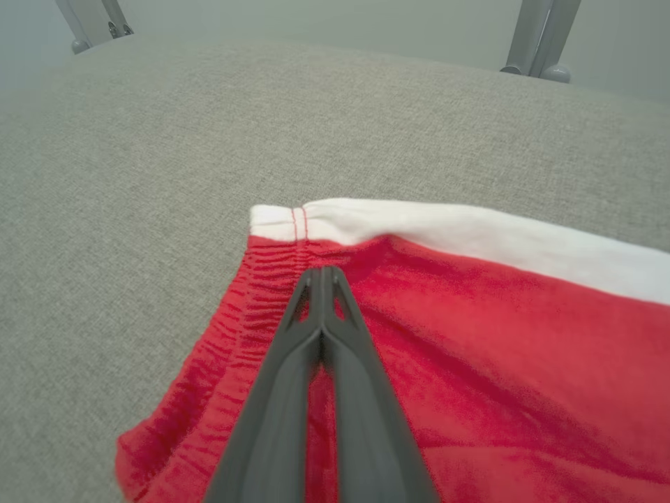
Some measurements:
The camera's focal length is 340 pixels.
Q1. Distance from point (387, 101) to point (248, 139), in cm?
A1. 10.2 cm.

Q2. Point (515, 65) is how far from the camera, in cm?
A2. 53.0 cm.

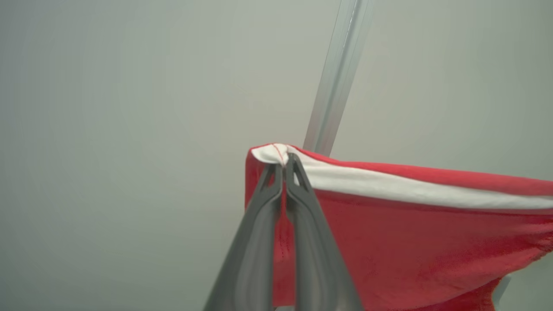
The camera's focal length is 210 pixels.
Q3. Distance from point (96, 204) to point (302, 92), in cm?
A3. 48.1 cm.

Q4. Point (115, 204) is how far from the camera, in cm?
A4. 42.8 cm.

